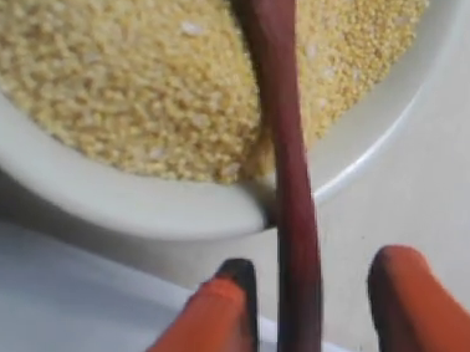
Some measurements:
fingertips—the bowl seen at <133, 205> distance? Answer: Looks like 4 centimetres.
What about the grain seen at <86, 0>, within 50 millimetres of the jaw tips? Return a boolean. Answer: false
